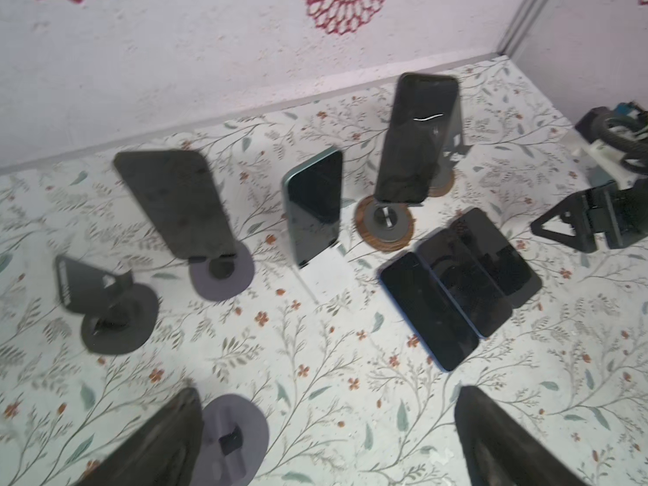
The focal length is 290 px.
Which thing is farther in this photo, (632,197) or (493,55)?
(493,55)

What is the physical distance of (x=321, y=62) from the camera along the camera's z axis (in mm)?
543

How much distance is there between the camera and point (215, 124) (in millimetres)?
506

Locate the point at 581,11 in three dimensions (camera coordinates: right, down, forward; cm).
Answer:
(52.0, -43.6, 56.3)

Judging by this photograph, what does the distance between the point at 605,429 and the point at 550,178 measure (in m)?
0.37

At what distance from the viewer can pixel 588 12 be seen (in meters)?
0.56

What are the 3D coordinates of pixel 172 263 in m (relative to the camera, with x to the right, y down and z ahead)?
(-0.201, 0.025, 0.398)

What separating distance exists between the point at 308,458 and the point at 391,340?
0.509 feet

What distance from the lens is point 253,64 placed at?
0.49 meters

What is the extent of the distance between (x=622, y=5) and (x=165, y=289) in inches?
35.00

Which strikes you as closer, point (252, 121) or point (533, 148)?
point (252, 121)

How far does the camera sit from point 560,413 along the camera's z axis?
1.187 ft

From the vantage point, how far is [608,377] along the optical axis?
1.266 feet

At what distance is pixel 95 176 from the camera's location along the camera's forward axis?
442 mm

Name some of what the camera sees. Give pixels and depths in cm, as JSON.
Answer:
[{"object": "dark phone", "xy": [176, 204], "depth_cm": 27.4}, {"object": "teal phone", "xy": [314, 209], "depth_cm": 31.2}, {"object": "grey stand", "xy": [222, 272], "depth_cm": 39.5}]

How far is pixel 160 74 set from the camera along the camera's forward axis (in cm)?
44.4

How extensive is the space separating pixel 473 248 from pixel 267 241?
309 mm
